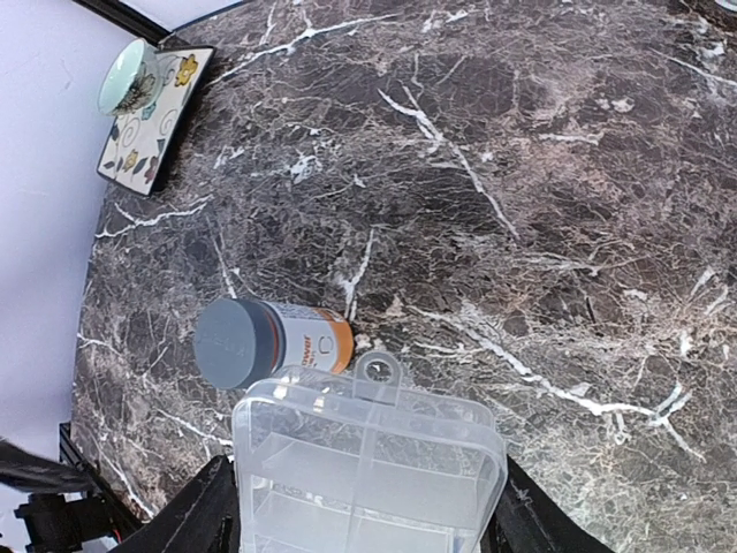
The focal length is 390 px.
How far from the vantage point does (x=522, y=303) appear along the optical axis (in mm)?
236

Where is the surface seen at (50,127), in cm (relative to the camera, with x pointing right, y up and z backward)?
(-48.1, 23.4, -45.6)

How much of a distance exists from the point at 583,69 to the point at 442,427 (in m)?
0.28

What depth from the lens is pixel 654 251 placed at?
0.650 ft

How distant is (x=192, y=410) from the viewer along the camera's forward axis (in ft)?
1.19

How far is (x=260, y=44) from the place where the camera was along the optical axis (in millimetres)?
393

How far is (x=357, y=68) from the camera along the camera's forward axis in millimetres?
323

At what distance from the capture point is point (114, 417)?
44.0 cm

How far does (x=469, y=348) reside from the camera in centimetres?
24.9

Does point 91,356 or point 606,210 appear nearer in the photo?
point 606,210

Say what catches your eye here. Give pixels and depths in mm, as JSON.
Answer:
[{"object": "box", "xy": [369, 461], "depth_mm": 79}, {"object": "patterned tray", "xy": [156, 121], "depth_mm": 459}]

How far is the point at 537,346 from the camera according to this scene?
0.747 feet

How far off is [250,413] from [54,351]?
0.67 m

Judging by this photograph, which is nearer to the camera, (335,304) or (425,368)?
(425,368)

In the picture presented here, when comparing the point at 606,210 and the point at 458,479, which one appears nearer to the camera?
the point at 458,479

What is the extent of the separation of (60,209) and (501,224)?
631 millimetres

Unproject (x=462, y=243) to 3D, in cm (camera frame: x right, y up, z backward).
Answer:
(7.1, 2.3, -26.1)

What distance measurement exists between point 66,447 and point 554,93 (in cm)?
83.8
